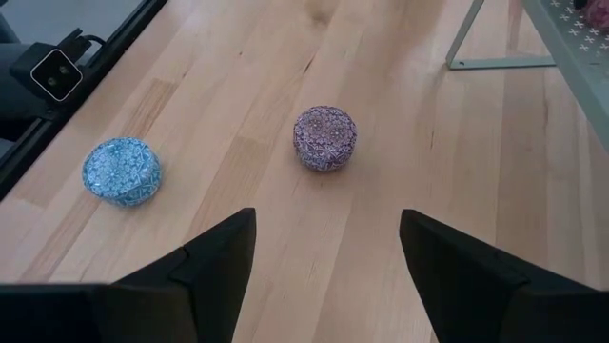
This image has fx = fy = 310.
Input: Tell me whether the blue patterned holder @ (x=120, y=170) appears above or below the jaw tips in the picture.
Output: The blue patterned holder @ (x=120, y=170) appears above the jaw tips in the picture.
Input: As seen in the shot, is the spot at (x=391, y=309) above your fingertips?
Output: No.
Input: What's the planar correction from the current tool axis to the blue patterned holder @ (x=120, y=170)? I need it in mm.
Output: You'd move 172 millimetres left and 39 millimetres down.
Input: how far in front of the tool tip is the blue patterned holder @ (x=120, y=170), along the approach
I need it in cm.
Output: I'd say 15.7 centimetres.
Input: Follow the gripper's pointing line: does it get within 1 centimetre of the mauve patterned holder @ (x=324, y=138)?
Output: No.
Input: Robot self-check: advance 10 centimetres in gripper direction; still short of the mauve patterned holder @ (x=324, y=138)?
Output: Yes.
